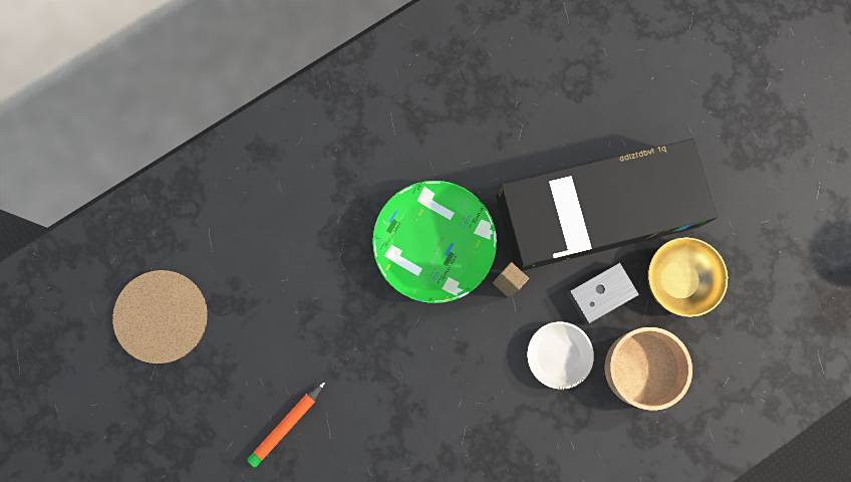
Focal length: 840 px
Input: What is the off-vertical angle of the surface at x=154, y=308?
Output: 90 deg
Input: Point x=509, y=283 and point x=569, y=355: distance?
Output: 4.9 inches
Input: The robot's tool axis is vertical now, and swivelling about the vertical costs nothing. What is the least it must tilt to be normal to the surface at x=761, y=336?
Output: 0 deg
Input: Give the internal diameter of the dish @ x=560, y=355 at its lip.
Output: 2.5 inches
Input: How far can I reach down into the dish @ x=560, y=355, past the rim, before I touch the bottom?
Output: 0.5 inches
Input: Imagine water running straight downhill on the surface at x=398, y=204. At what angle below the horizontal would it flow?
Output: 47 deg
